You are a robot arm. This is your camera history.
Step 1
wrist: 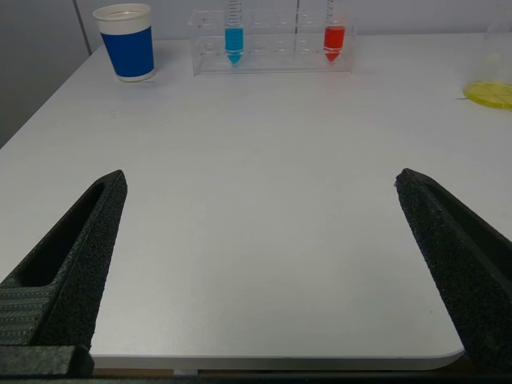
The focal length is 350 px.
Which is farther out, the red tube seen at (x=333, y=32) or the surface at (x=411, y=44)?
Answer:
The surface at (x=411, y=44)
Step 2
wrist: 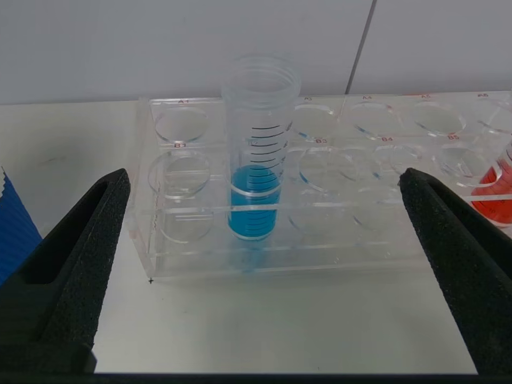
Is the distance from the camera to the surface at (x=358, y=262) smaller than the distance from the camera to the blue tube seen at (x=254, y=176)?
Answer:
No
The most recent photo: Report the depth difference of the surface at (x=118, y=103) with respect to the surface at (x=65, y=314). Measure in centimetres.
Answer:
About 24.6 centimeters
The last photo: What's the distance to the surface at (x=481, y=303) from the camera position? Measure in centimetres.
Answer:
About 8.1 centimeters
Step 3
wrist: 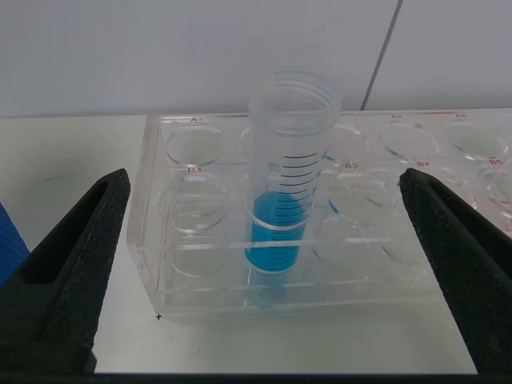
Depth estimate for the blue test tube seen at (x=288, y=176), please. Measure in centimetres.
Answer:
About 12.9 centimeters
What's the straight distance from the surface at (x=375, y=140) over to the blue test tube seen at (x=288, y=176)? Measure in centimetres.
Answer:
About 18.4 centimeters
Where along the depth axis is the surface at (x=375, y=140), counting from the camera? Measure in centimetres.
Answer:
About 28.8 centimeters
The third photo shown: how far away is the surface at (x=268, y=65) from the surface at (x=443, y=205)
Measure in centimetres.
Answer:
About 21.6 centimeters
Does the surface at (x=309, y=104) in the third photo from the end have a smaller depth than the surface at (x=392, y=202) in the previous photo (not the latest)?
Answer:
No
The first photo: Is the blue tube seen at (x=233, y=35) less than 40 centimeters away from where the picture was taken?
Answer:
No
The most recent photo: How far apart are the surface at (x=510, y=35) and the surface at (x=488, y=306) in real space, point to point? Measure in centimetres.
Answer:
About 30.7 centimeters
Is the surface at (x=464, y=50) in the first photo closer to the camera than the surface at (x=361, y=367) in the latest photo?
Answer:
No
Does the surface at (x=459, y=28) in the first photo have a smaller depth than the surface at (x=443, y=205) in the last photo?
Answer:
No
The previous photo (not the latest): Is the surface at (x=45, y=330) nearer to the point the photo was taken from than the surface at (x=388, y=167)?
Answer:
Yes
